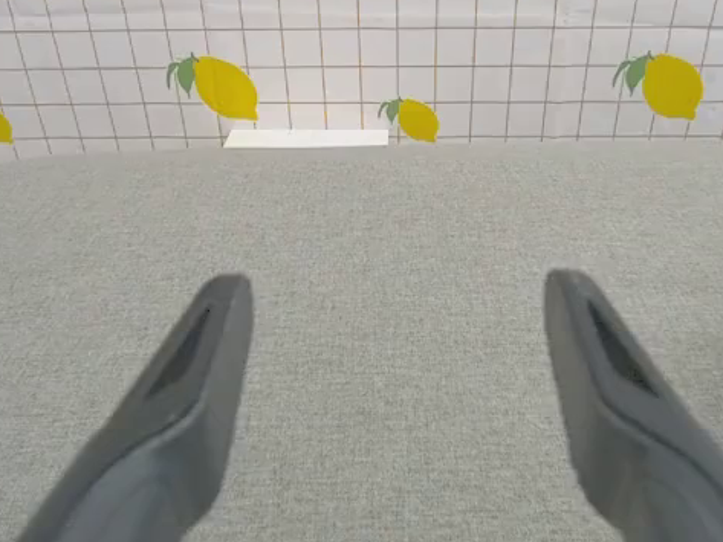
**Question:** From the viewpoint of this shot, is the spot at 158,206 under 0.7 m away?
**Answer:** Yep

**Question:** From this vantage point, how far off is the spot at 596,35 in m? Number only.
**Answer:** 0.91

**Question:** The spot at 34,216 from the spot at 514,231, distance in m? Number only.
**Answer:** 0.27

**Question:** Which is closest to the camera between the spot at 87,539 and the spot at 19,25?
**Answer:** spot at 87,539

